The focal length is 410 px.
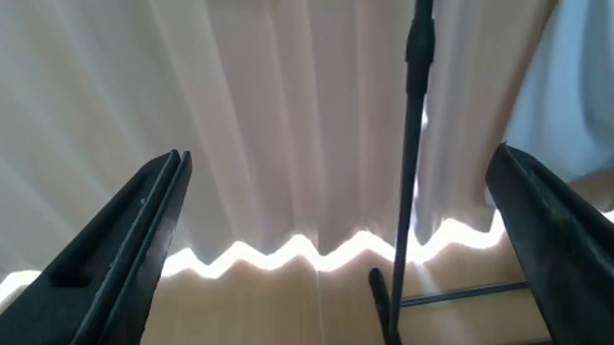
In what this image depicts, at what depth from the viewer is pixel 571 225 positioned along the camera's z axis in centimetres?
8.9

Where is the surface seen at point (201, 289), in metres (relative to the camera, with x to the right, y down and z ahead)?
(-0.307, 0.339, 1.187)

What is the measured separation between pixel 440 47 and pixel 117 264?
2.538ft

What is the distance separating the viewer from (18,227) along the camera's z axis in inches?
42.59

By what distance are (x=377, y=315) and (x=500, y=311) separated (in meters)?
0.311

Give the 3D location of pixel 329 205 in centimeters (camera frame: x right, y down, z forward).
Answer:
(6.0, 8.5, 108.7)

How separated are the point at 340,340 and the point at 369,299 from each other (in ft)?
0.444

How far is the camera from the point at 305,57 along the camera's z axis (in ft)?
2.585

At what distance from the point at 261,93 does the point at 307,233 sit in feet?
1.619

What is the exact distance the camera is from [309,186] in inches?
41.24

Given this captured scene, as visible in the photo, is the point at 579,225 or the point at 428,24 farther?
the point at 428,24

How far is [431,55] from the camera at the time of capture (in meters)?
0.474

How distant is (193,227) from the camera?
43.40 inches

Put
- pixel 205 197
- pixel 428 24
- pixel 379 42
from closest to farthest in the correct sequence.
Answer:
pixel 428 24, pixel 379 42, pixel 205 197

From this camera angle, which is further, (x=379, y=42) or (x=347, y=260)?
(x=347, y=260)

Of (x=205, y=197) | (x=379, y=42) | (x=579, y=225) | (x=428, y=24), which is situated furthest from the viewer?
(x=205, y=197)

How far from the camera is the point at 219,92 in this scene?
0.820 meters

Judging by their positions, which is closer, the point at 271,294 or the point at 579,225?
the point at 579,225

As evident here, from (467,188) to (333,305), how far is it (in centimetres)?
47.3

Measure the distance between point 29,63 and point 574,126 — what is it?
1007 mm

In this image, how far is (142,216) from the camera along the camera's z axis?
94 mm

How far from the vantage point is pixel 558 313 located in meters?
0.091

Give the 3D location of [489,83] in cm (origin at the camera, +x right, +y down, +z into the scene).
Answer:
(37.8, -18.6, 84.8)
